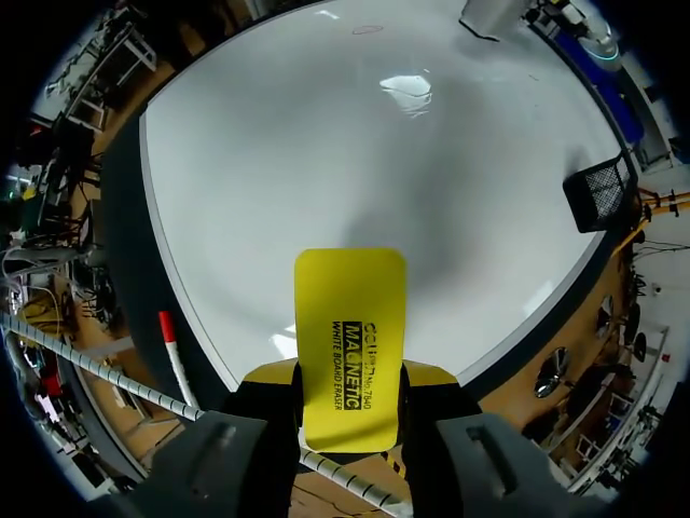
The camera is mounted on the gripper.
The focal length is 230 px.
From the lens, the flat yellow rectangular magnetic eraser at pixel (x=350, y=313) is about 91 millimetres away.
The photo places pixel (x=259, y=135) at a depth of 191 millimetres.
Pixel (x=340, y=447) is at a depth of 87 millimetres.
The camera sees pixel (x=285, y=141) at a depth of 190 millimetres.
